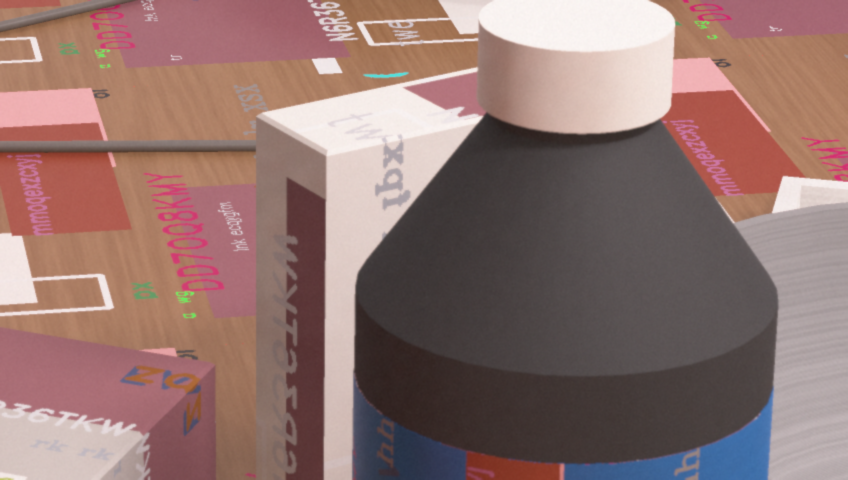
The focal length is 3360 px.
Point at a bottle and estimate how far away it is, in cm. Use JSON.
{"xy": [565, 279], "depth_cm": 50.3}
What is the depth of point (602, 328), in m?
0.502
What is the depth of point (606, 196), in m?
0.506
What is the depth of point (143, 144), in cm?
86.6
